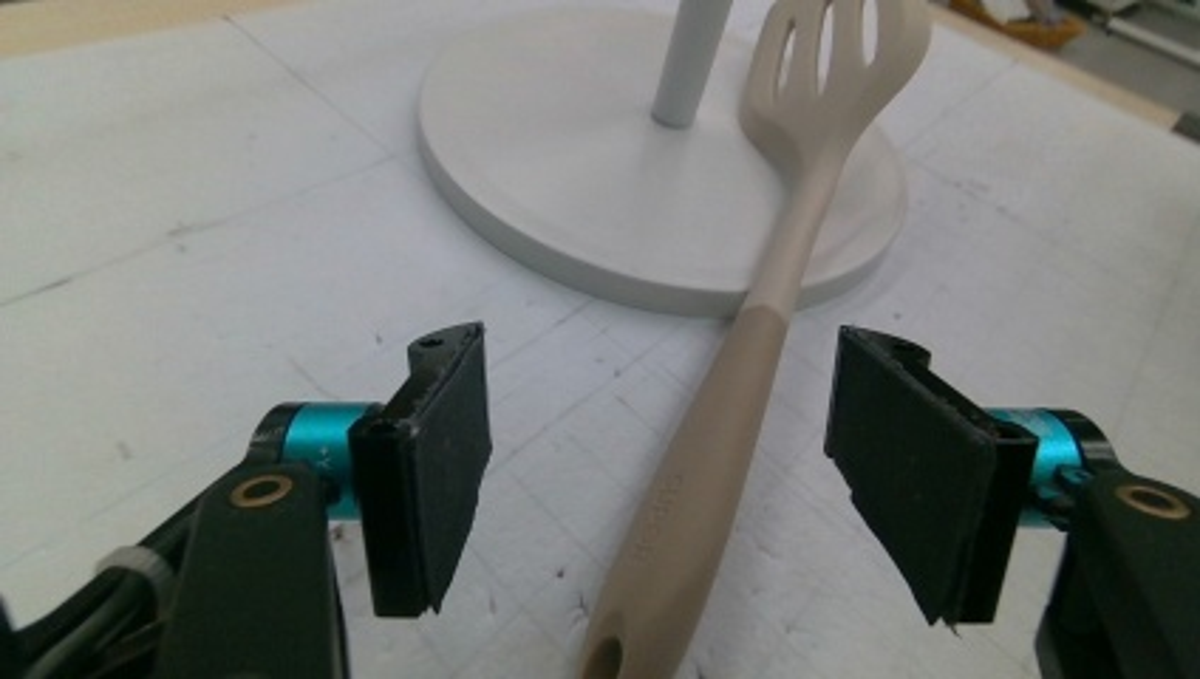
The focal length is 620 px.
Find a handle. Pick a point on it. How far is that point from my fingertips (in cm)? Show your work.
Where the fingertips would meet: at (652, 379), depth ~ 11.4 cm
Handle: at (669, 558), depth ~ 12.8 cm
Ahead = object depth - fingertip depth = 12.8 - 11.4 = 1.4 cm
Right of the fingertips ~ 0.5 cm
Down from the fingertips ~ 3.8 cm
Total distance = sqrt(ahead**2 + right**2 + down**2) = sqrt(1.4**2 + 0.5**2 + 3.8**2) = 4.1 cm
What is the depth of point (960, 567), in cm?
7.0
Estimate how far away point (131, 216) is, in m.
0.196
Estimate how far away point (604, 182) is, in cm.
22.8
